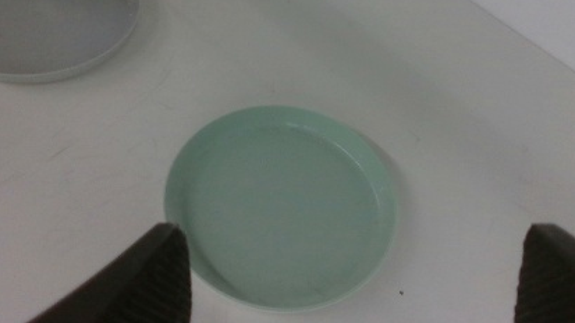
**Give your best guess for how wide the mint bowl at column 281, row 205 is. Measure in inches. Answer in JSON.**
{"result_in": 7.4}

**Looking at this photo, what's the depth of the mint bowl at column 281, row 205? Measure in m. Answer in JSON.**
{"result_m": 0.524}

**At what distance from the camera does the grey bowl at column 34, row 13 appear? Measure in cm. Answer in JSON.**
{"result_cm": 62.3}

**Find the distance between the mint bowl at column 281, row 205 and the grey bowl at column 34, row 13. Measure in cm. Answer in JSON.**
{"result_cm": 32.0}

